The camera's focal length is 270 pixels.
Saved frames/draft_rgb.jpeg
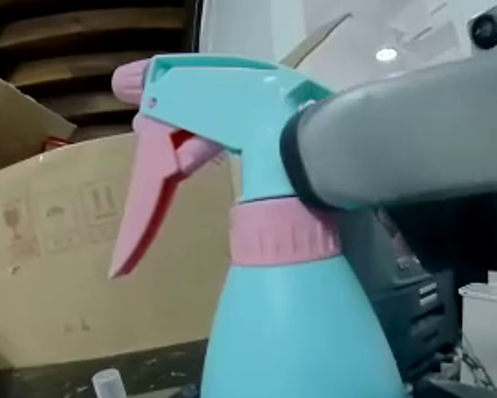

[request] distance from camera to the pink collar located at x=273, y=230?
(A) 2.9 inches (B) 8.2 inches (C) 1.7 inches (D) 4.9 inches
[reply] A
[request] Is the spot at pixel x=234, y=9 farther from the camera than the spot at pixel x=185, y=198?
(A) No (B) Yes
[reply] B
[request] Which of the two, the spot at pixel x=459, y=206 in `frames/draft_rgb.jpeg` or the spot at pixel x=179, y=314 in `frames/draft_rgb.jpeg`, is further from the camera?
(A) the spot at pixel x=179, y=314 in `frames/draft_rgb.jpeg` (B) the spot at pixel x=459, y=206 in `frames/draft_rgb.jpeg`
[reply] A
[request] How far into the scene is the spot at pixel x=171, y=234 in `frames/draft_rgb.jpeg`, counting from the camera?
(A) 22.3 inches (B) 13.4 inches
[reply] B
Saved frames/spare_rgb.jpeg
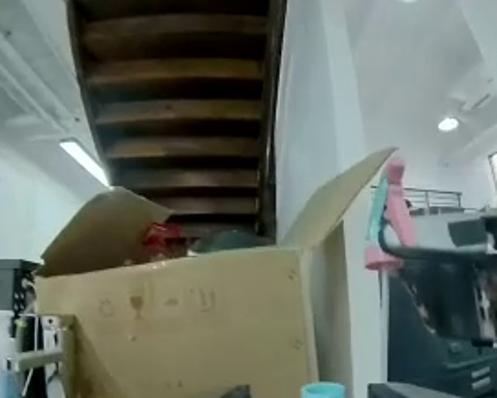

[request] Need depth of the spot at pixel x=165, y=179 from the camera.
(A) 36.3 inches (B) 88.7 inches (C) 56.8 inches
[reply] B
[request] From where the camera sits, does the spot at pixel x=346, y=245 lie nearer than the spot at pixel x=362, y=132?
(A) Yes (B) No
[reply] A
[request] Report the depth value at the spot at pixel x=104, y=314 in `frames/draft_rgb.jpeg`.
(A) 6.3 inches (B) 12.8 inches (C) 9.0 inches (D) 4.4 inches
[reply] B
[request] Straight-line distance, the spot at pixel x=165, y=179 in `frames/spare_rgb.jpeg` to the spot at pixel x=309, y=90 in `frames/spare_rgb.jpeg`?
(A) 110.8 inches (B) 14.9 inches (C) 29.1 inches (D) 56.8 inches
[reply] D
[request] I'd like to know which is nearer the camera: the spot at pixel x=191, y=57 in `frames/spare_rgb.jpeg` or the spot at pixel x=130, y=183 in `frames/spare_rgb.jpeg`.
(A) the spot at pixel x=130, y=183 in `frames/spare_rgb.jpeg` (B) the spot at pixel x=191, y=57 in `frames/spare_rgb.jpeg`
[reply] B
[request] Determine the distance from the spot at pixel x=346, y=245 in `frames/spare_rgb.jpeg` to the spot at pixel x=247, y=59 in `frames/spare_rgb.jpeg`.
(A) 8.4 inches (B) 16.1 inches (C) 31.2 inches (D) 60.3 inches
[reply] D
